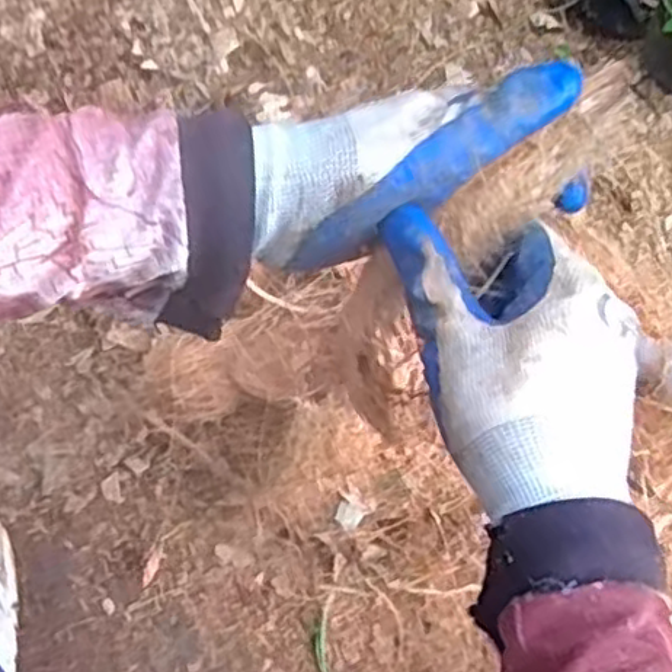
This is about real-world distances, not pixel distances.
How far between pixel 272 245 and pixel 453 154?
8.1 cm

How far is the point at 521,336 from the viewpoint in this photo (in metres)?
0.314

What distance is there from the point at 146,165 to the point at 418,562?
1.392 feet

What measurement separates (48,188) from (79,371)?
458mm

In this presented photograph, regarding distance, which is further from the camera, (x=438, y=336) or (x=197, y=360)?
(x=197, y=360)

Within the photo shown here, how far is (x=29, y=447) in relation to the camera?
2.394 feet

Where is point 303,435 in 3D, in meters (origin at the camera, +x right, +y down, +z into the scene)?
(-0.024, 0.074, 0.632)

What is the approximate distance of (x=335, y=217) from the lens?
1.108 ft

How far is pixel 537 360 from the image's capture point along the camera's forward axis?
30.7 cm

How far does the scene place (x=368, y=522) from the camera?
63.8 cm

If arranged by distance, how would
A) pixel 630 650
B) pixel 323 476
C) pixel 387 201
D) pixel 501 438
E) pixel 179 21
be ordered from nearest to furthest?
pixel 630 650 → pixel 501 438 → pixel 387 201 → pixel 323 476 → pixel 179 21

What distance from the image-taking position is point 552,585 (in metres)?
0.269

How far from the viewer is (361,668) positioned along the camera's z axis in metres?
0.667

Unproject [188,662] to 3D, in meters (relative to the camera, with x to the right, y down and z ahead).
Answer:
(-0.116, 0.257, 0.674)

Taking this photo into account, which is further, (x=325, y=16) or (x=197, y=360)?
(x=325, y=16)

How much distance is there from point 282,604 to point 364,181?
0.450m

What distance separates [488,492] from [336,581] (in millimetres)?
391

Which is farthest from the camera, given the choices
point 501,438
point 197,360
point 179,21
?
point 179,21

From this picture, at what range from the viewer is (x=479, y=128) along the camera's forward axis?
33.6 centimetres

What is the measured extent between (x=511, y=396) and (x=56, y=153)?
186mm

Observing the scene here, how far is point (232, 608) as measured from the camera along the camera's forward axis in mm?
683

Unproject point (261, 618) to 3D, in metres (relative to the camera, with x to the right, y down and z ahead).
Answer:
(-0.060, 0.226, 0.680)
